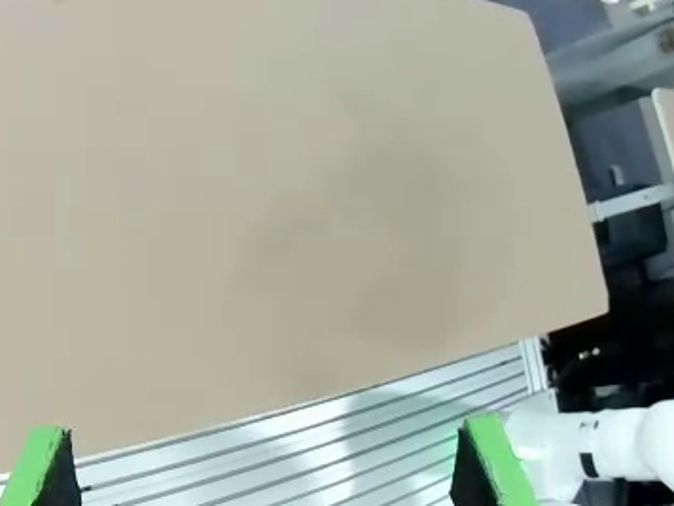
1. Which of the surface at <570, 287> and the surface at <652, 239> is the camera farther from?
the surface at <652, 239>
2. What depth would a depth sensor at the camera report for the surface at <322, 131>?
87.7 centimetres
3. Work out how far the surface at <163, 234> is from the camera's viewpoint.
71.0 centimetres
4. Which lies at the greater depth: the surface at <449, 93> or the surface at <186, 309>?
the surface at <449, 93>
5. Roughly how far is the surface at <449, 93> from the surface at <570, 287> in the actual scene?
39.4 centimetres
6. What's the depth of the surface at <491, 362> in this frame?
119.2 centimetres
